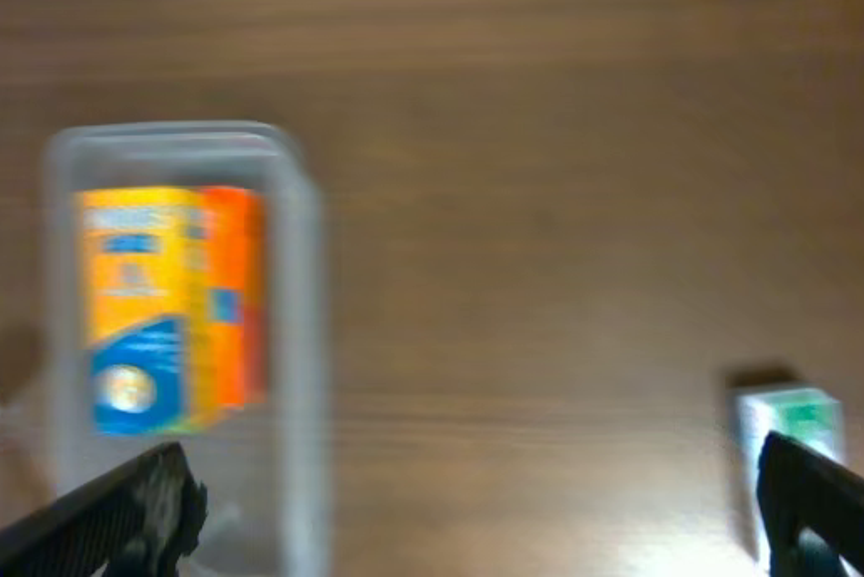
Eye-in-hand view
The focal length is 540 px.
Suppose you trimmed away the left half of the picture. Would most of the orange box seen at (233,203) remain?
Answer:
no
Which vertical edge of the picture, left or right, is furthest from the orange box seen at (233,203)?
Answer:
right
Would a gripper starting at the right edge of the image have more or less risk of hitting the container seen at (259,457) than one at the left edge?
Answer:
less
